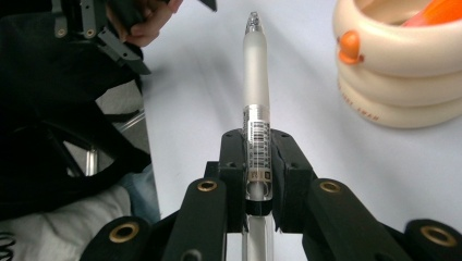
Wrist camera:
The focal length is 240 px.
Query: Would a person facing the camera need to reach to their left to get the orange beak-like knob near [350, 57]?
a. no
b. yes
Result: b.
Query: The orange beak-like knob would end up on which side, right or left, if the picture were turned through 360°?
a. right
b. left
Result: a.
